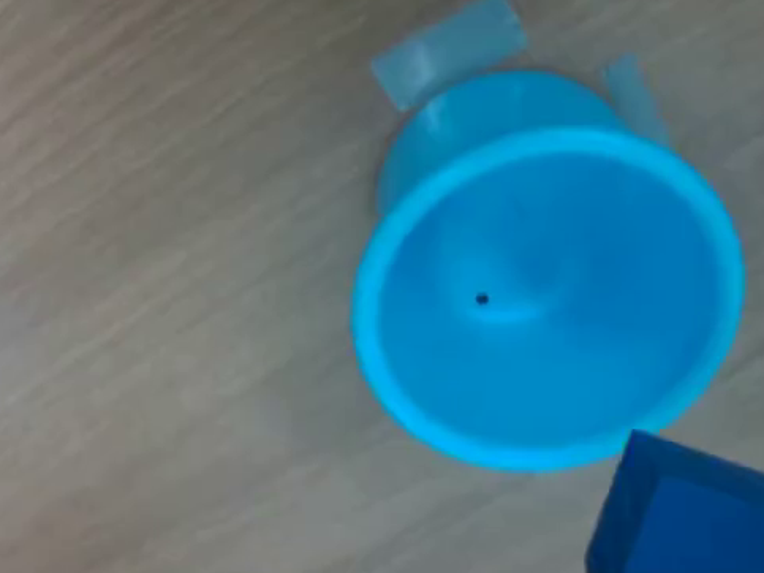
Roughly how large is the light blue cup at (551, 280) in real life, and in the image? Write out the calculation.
Physical size ≈ 10.7 cm
Edges: (510, 467), (593, 93)
Apparent size = √((593 − 510)² + (467 − 93)²) = 383 px
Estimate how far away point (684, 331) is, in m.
0.263
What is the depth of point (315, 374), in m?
0.332
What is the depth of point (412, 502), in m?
0.367
